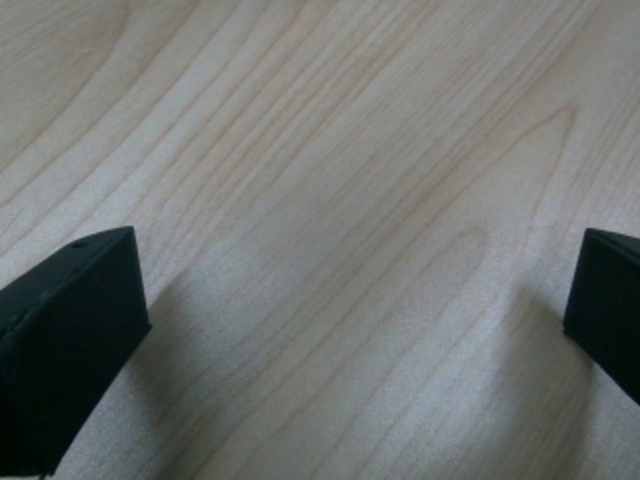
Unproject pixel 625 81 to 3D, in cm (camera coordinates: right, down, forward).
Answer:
(8.9, -4.6, 12.5)

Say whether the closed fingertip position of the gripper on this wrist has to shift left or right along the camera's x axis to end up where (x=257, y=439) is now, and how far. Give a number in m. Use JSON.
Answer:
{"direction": "left", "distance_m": 0.022}

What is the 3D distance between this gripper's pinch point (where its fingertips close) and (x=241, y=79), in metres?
0.06

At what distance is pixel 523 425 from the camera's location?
0.09 m

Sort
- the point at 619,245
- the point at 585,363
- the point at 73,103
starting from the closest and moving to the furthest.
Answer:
the point at 619,245 → the point at 585,363 → the point at 73,103

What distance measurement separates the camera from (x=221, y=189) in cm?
11.0

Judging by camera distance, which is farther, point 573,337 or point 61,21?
point 61,21

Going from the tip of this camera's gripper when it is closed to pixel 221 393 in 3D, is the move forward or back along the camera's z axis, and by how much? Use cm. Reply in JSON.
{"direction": "back", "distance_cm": 2.3}

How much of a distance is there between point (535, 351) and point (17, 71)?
15.8 centimetres

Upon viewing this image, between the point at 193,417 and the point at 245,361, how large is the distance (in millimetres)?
15

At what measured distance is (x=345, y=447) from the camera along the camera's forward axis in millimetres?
87

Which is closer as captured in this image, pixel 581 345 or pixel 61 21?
pixel 581 345

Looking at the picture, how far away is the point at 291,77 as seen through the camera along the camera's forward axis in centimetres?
12.5

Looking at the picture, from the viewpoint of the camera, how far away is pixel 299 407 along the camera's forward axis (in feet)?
0.29

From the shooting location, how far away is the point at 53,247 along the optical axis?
0.342 ft

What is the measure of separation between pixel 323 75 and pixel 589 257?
8.4 cm

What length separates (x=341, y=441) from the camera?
87 millimetres

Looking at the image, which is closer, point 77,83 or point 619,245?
point 619,245

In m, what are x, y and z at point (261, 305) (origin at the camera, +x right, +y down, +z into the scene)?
(-0.013, 0.015, 0.098)

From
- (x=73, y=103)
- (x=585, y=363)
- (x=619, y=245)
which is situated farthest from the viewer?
(x=73, y=103)

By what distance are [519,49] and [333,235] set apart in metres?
0.08

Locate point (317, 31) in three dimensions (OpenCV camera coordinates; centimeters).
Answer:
(-0.1, -6.4, 13.3)

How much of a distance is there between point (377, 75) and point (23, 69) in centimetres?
10.4

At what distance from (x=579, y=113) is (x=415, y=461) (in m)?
0.10

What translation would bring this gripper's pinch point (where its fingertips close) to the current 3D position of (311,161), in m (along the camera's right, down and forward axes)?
(-0.012, -0.028, 0.000)

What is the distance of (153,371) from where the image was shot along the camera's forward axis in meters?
0.09

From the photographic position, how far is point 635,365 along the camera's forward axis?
70 mm
